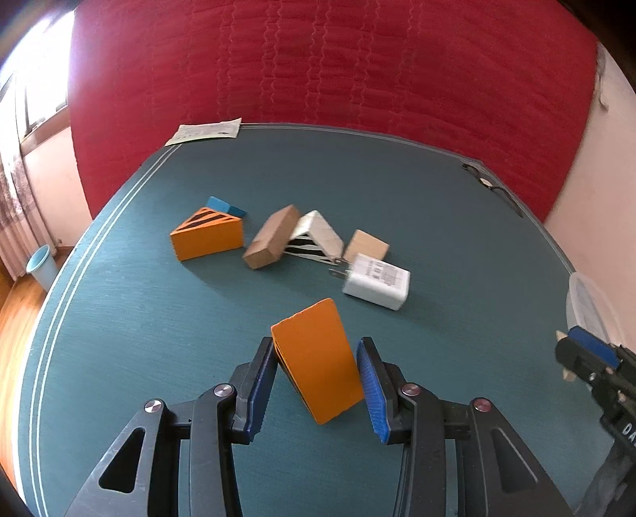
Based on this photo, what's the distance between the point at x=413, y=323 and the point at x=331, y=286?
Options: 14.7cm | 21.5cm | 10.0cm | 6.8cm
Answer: 6.8cm
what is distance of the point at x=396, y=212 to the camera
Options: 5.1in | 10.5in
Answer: 10.5in
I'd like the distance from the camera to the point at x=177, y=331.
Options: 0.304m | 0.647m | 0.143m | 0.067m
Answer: 0.143m
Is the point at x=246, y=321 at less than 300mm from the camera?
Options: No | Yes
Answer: Yes
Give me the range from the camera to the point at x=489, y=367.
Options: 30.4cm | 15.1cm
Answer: 15.1cm
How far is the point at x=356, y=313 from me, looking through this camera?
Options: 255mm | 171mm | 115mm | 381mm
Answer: 171mm
